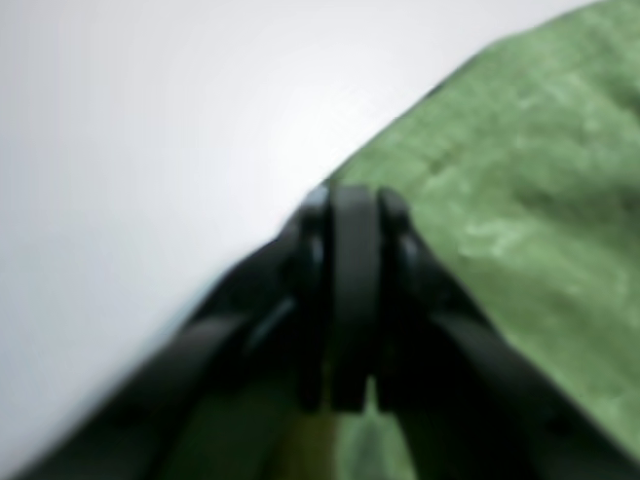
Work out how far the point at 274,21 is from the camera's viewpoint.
About 0.155 m.
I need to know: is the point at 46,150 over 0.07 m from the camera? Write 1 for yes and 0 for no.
1
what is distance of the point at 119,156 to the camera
0.135 m or so.
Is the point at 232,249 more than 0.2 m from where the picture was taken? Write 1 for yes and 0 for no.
0
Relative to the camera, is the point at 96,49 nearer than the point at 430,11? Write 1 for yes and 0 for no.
1
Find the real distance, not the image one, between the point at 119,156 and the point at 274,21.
It comes to 0.059 m.
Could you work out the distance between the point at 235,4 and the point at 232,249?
Around 0.071 m, point to point.
